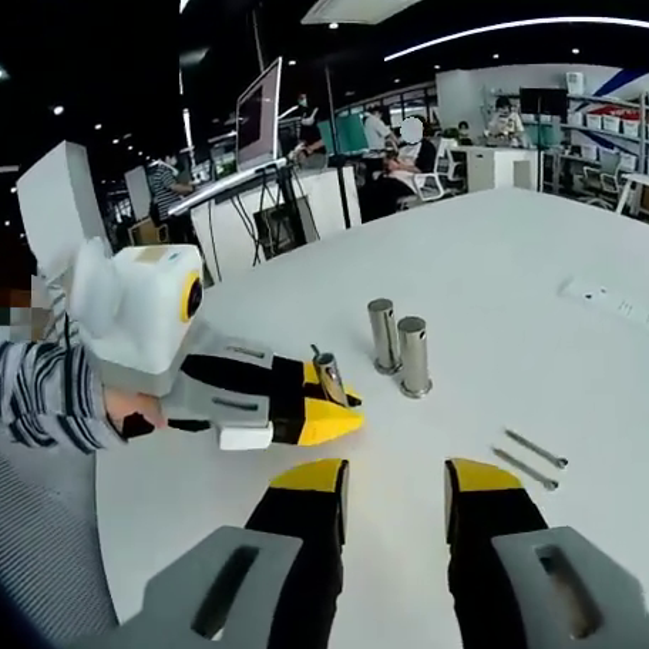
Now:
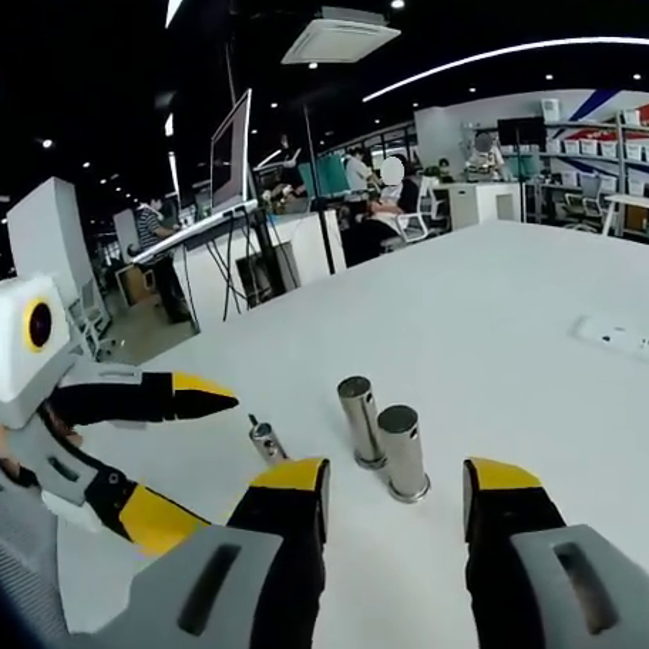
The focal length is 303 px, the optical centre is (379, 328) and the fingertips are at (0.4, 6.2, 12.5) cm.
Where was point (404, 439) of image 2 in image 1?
[415, 340]
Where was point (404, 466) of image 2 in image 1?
[414, 364]
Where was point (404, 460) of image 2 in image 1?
[415, 359]
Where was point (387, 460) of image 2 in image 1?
[401, 366]
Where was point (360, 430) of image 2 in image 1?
[382, 341]
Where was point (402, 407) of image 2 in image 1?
[414, 318]
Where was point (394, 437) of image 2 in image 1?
[408, 339]
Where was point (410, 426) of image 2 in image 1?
[420, 329]
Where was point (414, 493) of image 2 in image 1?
[419, 390]
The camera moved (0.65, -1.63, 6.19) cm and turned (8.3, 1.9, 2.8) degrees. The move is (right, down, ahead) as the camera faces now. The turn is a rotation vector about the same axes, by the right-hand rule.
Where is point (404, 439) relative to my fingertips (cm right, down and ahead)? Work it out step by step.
In image 1: (415, 340)
Lens distortion: too large to triangulate
Estimated depth ≈ 13.4 cm
Right of the camera ≈ 1.2 cm
Down from the camera ≈ 5.2 cm
Offset = (right, down, depth) − fingertips = (1.2, 5.2, 13.4) − (0.4, 6.2, 12.5) = (0.8, -1.0, 0.9) cm
Would the fingertips close on that exact spot? maybe
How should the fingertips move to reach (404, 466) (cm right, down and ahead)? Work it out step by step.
In image 1: (414, 364)
Lens distortion: too large to triangulate
Estimated depth ≈ 14.3 cm
Right of the camera ≈ 1.3 cm
Down from the camera ≈ 7.0 cm
Offset = (right, down, depth) − fingertips = (1.3, 7.0, 14.3) − (0.4, 6.2, 12.5) = (0.9, 0.8, 1.8) cm
Would the fingertips close on that exact spot? no
